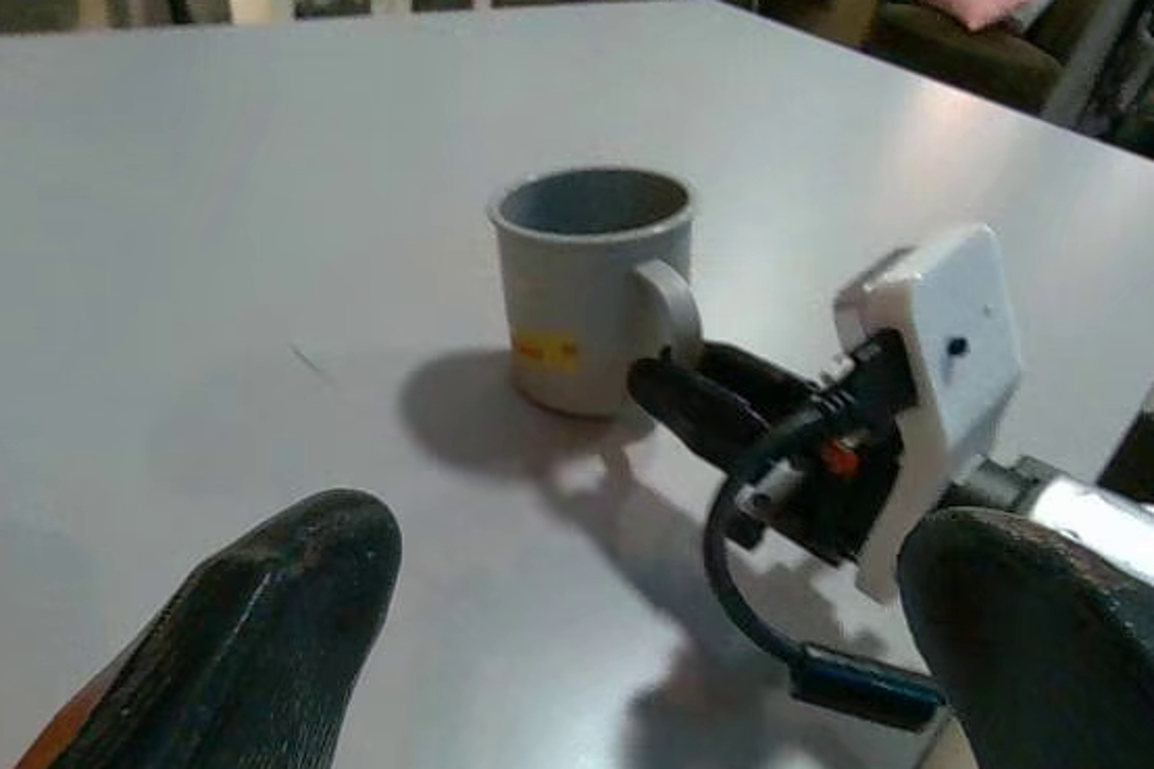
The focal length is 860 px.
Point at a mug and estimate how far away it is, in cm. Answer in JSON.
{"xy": [588, 286], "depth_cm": 30.9}
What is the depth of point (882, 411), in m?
0.217
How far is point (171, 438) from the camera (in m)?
0.308
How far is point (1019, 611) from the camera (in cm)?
8.2
